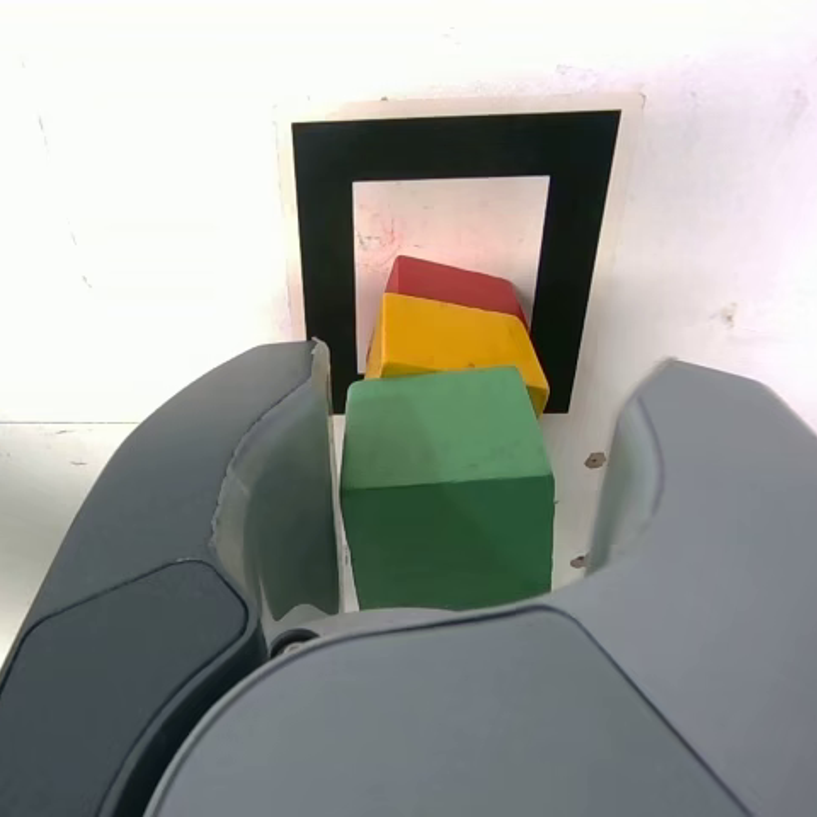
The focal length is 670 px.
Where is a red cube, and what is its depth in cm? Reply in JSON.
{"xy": [417, 279], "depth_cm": 20.9}
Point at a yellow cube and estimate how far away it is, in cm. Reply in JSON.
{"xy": [424, 336], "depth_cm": 17.8}
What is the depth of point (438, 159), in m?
0.205
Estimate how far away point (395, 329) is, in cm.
17.7
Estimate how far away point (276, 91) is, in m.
0.197
